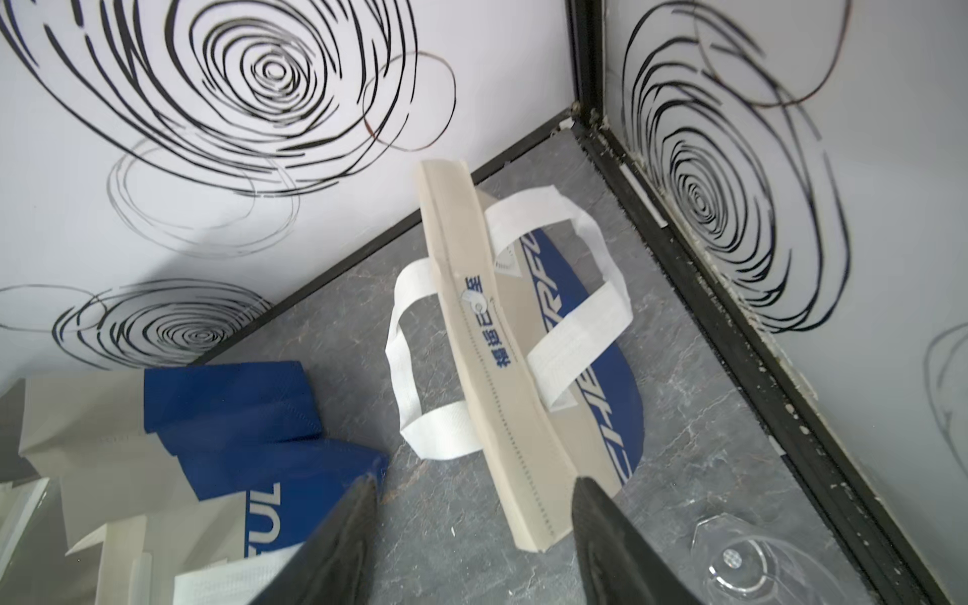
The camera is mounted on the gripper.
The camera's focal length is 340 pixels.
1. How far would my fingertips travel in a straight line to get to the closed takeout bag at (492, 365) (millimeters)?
74
